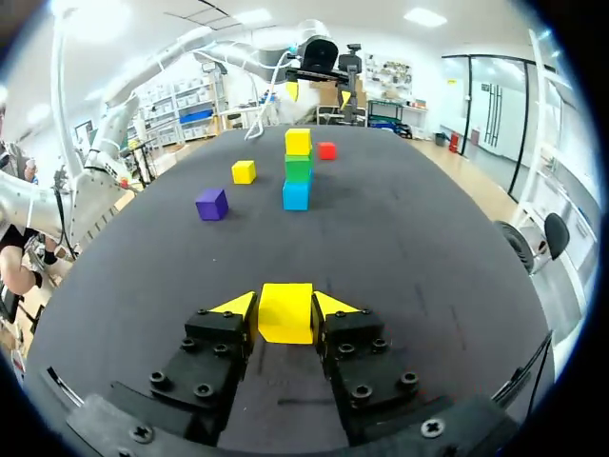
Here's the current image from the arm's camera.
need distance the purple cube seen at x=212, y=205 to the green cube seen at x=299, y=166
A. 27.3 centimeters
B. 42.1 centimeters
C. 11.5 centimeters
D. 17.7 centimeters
C
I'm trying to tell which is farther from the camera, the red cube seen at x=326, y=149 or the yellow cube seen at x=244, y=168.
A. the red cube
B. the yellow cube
A
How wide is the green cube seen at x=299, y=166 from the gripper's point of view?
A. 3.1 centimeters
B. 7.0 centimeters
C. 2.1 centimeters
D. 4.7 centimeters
A
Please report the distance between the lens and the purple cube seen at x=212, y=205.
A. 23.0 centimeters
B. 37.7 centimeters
A
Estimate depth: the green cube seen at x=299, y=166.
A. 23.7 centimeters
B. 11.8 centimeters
A
